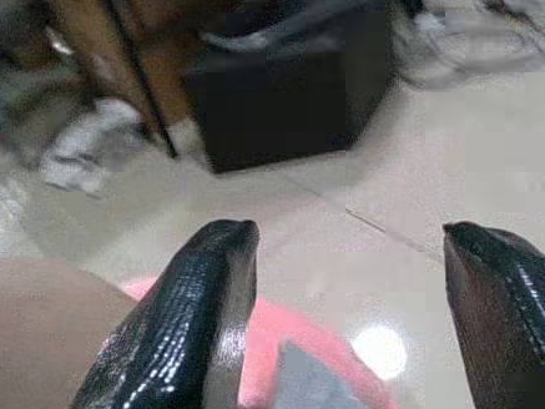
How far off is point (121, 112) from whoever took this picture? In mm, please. Approximately 1413 mm.
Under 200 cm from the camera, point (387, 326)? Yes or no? yes
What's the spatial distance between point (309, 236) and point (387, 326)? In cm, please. Straight line: 26.0 cm.
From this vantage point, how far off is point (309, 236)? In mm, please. Point (309, 236) sits about 1055 mm away.
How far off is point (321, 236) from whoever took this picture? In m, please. Maybe 1.049 m.
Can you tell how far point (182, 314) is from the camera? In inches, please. Roughly 2.6 in.
